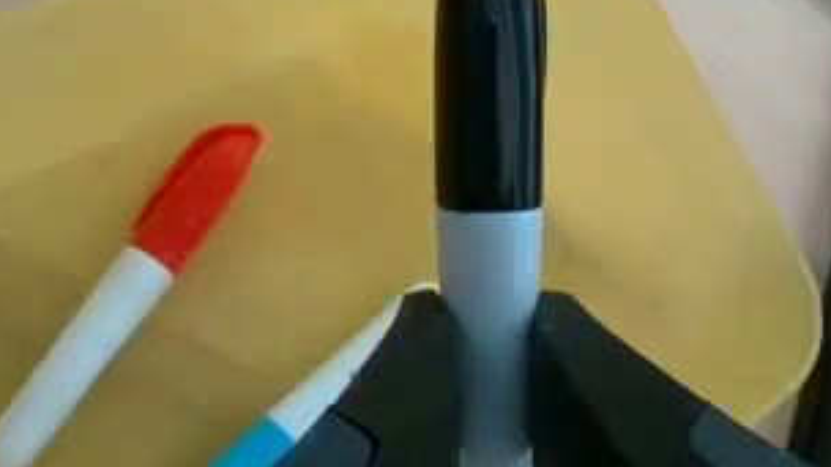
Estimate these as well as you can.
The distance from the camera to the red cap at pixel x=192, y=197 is 20 cm.
